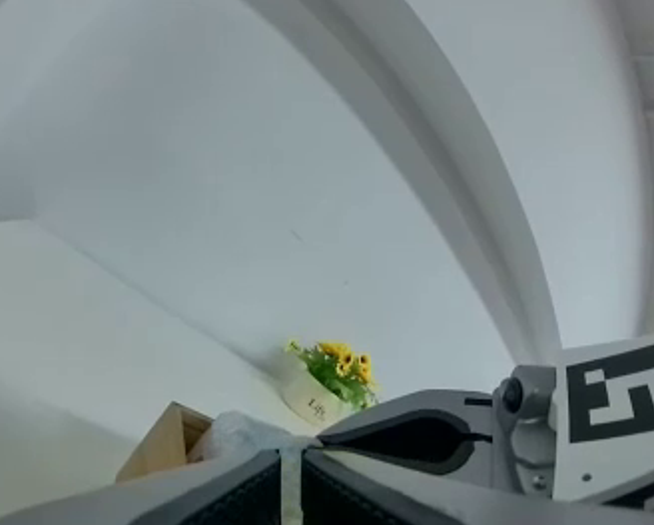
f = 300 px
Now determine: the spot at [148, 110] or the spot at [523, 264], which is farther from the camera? I think the spot at [523, 264].
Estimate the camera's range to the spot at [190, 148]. 19.6 inches or so.
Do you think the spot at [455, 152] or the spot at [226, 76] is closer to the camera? Looks like the spot at [226, 76].
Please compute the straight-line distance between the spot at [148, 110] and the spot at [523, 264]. ~42.1 inches
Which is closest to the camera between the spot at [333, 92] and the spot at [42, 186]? Looks like the spot at [42, 186].
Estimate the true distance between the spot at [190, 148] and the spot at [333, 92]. Approximately 12.3 inches.
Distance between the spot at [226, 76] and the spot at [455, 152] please Roughly 22.2 inches.
